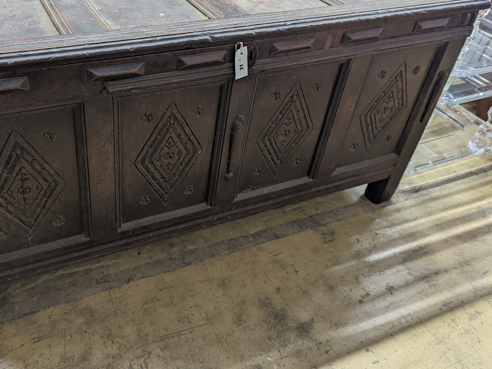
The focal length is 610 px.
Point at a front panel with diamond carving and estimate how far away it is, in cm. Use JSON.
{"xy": [18, 178], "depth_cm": 131.7}
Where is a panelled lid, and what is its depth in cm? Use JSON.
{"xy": [128, 6], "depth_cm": 137.6}
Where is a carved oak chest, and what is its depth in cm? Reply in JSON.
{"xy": [146, 96], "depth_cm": 132.3}
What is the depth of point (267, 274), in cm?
166.1
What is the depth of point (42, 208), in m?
1.386
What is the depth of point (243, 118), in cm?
145.6
